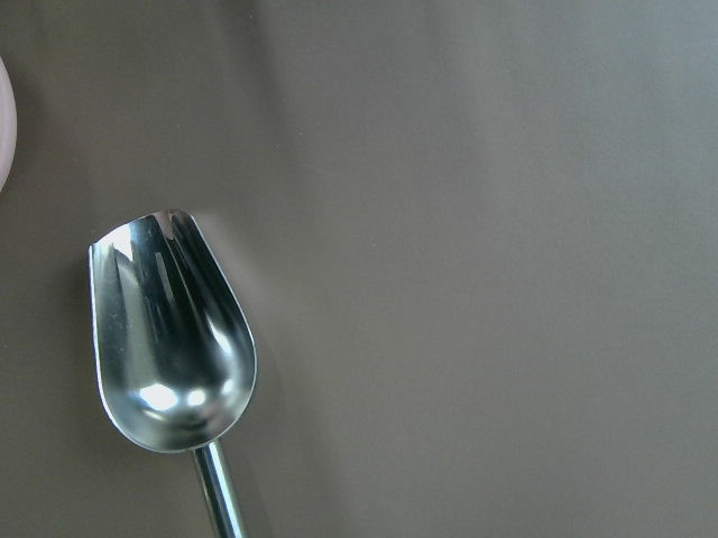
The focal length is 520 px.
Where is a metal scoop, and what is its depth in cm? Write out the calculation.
Position in the image: (175, 336)
Edges: (96, 381), (256, 370)
Span in the image = √((256 − 96)² + (381 − 370)²) = 160 px
True span ≈ 10.1 cm
Distance from the camera = focal length × true span / span in the image = 520 × 10.1 / 160 = 32.8 cm
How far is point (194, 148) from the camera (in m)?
0.347
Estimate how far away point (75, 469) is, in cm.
36.2
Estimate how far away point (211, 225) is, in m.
0.350
